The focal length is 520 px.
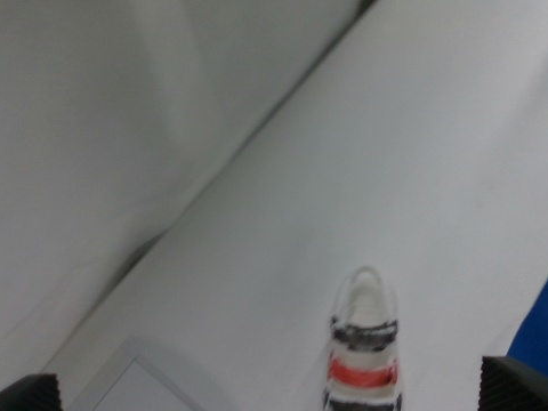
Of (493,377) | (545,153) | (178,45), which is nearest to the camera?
(493,377)

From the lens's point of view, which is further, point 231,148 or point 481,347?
point 231,148

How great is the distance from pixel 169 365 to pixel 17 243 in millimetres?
168

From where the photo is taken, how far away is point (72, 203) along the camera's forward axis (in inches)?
12.31

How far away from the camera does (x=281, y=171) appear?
45.2 centimetres

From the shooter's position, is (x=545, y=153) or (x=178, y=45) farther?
(x=545, y=153)

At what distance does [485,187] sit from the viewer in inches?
16.06

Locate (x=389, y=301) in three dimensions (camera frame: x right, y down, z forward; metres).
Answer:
(0.088, 0.073, 0.388)

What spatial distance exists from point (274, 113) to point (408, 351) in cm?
23.8

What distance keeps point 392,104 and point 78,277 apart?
289 mm

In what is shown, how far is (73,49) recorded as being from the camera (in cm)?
25.8

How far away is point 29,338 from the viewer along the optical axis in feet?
1.12

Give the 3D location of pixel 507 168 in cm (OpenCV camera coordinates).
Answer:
(18.8, -3.0, 40.9)

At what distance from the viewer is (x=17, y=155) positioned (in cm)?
26.1

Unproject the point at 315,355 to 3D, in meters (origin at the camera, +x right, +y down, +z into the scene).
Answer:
(0.031, 0.113, 0.388)

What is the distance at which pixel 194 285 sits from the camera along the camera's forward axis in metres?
0.43

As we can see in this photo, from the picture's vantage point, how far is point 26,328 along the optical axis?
335mm

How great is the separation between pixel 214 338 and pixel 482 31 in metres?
0.35

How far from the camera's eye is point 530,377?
86 mm

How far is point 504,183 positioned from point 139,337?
12.42 inches

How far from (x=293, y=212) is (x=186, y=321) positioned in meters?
0.12

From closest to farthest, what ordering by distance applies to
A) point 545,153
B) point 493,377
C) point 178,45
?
point 493,377 → point 178,45 → point 545,153
